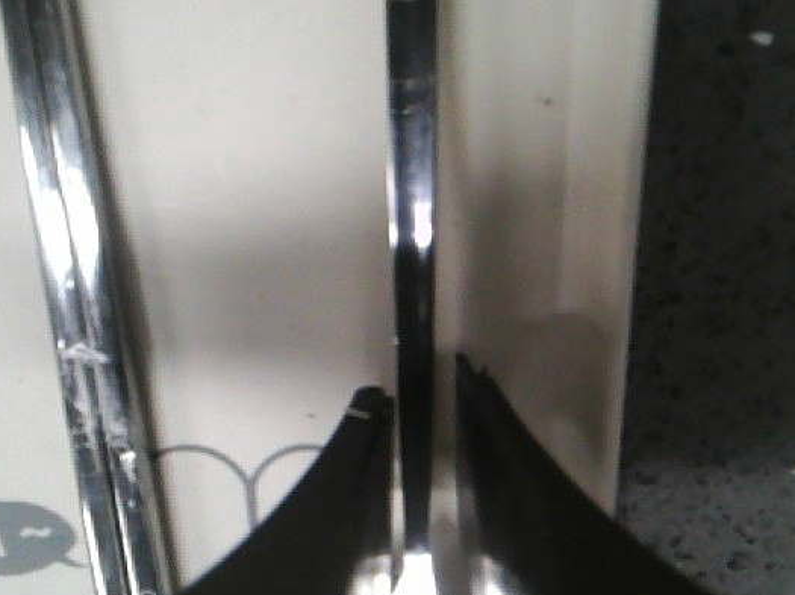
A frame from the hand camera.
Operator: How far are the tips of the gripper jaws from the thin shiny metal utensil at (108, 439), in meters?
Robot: Looks like 0.060 meters.
